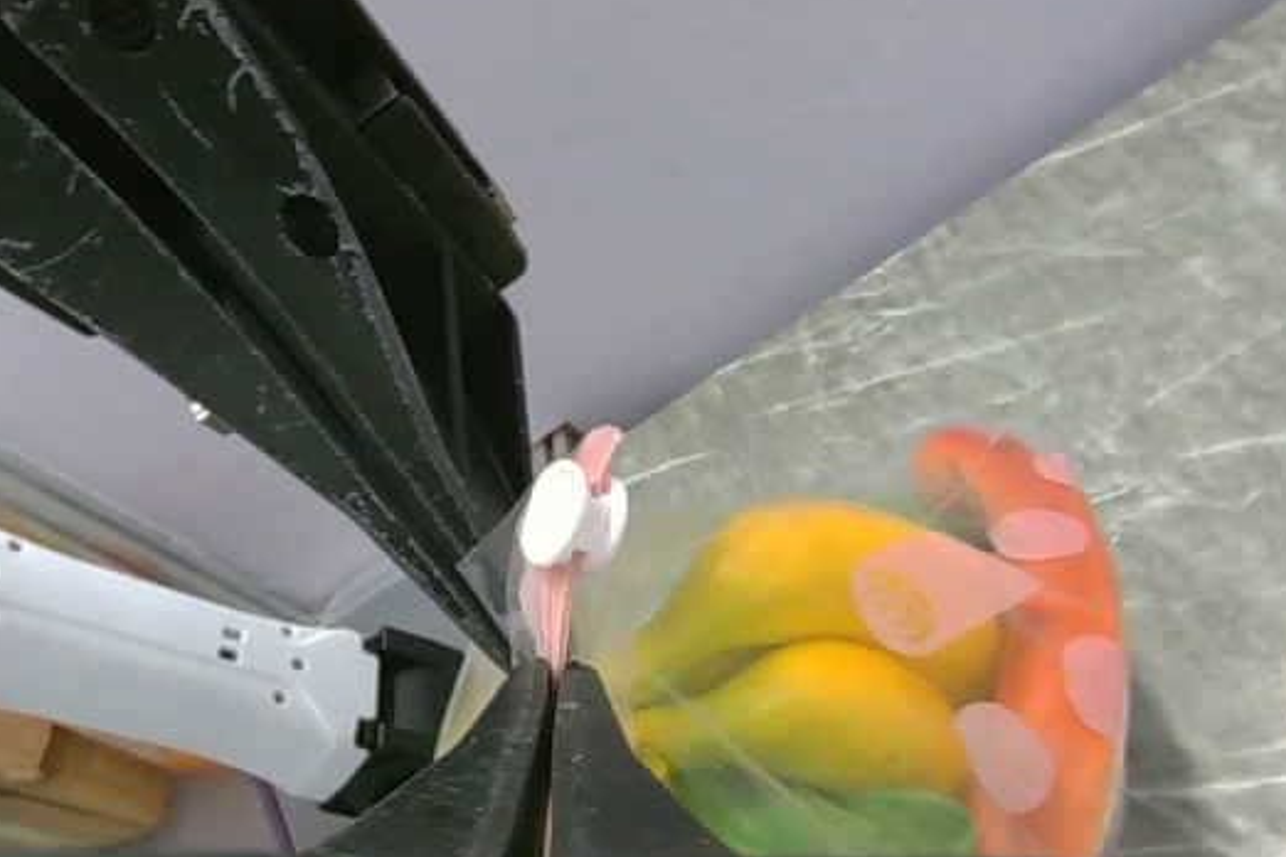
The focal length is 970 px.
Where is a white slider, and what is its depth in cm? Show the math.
Position in the image: (567, 520)
Edges: (525, 503), (621, 535)
Apparent size = √((621 - 525)² + (535 - 503)²) = 101 px
Real size ≈ 1.6 cm
Depth = focal length · real size / apparent size = 970 · 1.6 / 101 = 15.4 cm
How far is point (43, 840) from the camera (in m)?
0.806
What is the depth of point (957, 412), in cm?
49.3
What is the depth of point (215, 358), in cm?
14.6
